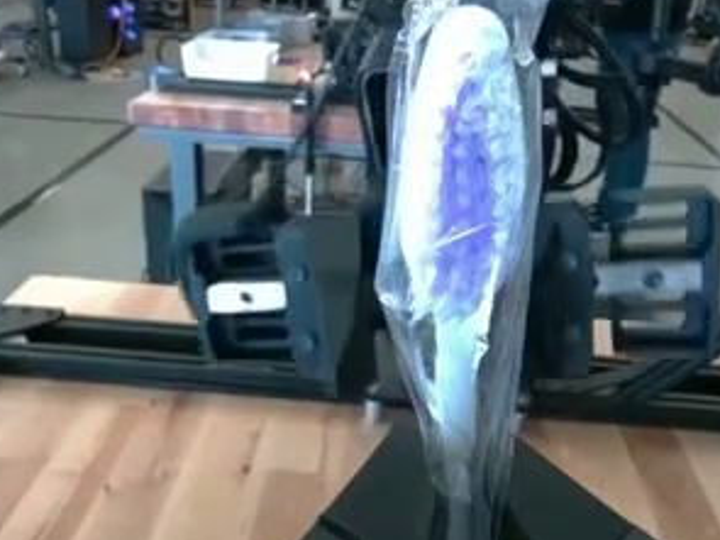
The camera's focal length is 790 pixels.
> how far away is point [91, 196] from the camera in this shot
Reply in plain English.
About 373.5 centimetres.
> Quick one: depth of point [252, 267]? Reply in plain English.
Point [252, 267] sits about 29.2 centimetres away.
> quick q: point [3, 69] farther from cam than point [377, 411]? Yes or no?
yes
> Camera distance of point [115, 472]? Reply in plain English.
Point [115, 472] sits about 51.9 centimetres away.
